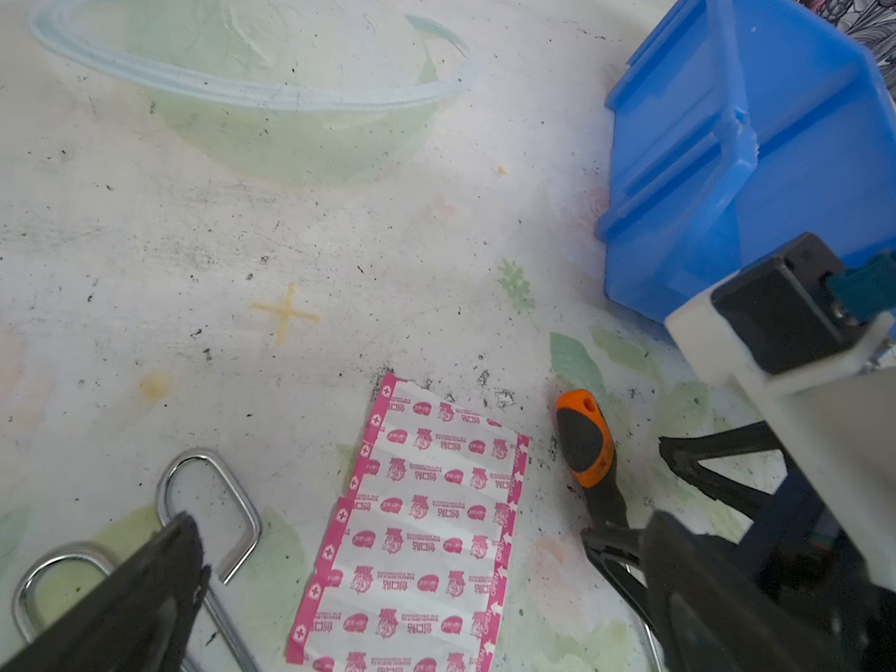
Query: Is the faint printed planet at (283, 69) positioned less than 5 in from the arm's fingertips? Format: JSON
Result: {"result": false}
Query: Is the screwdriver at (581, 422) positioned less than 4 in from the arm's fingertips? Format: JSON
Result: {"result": false}
